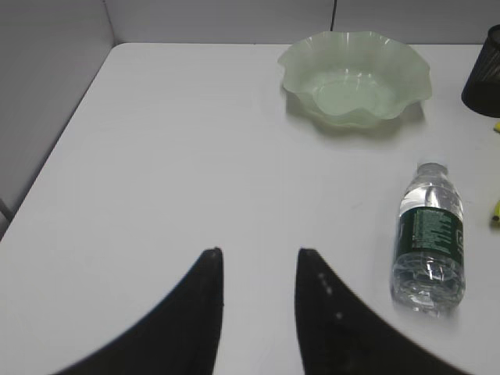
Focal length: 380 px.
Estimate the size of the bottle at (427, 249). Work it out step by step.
Real span ≈ 16.4 cm
Endpoints: (427, 162), (427, 314)
Span in pixels = 314 - 162 = 152 px
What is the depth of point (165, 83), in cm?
62.7
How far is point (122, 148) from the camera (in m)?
0.52
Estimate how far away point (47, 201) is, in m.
0.46
